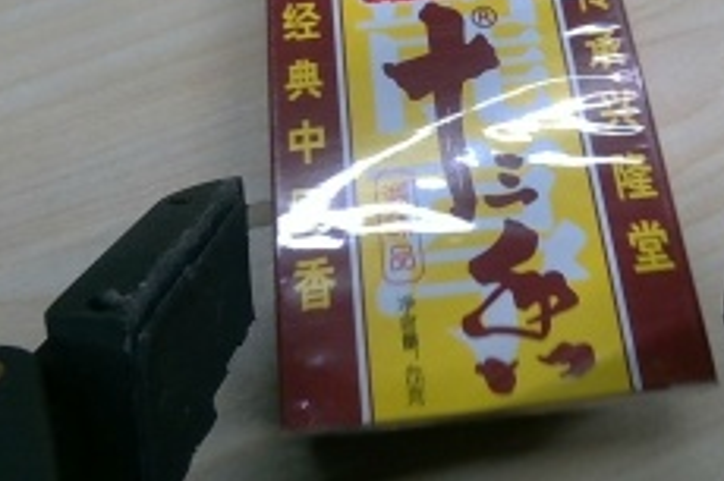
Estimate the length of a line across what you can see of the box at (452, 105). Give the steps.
Real size ≈ 5.8 cm
Edges: (271, 118), (642, 92)
Size in pixels = √((642 − 271)² + (118 − 92)²) = 372 px
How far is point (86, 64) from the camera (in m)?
0.137
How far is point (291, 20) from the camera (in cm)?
11.2
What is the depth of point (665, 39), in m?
0.135
